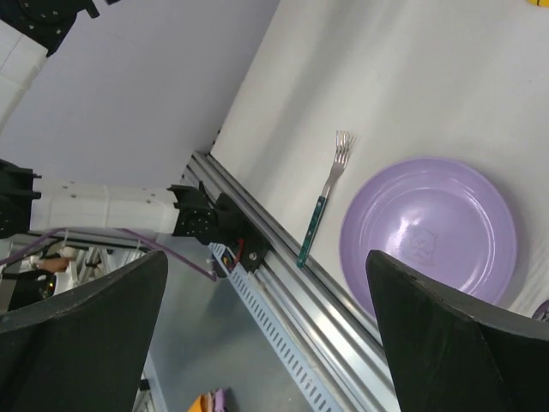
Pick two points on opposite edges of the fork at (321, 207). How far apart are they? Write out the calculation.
True size ≈ 21.7 cm
Edge pixels: (301, 268), (347, 132)
Size in pixels = √((347 − 301)² + (268 − 132)²) = 144 px
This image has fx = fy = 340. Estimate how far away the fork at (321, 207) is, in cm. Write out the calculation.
Distance = focal length × true size ÷ size in pixels = 340 × 21.7 ÷ 144 = 51.2 cm
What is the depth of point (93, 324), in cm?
8.7
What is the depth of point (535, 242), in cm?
31.2
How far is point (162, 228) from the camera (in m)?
0.536
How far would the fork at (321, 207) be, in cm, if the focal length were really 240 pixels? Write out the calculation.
Distance = focal length × true size ÷ size in pixels = 240 × 21.7 ÷ 144 = 36.2 cm
